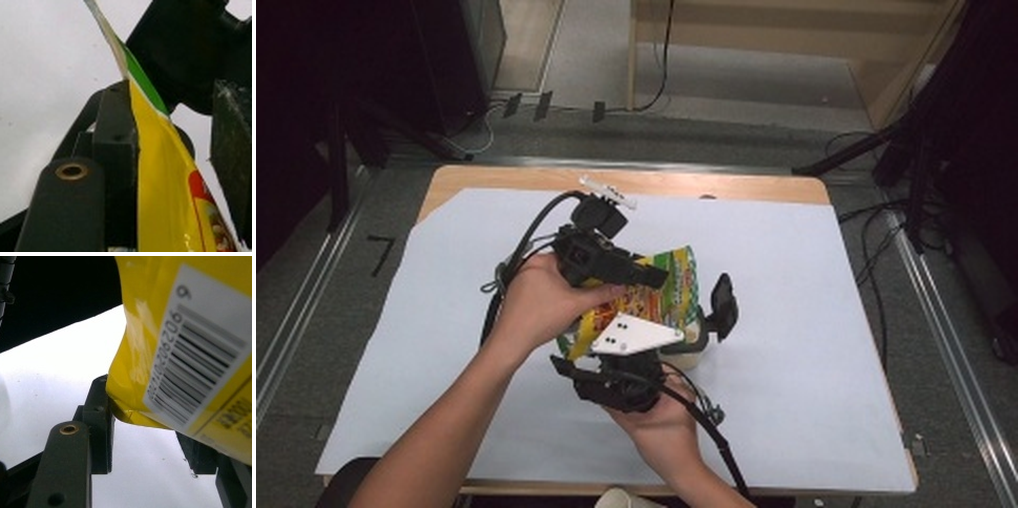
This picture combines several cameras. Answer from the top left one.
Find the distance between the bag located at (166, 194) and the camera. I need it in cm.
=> Approximately 8.6 cm
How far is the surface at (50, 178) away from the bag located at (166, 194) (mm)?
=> Approximately 27 mm
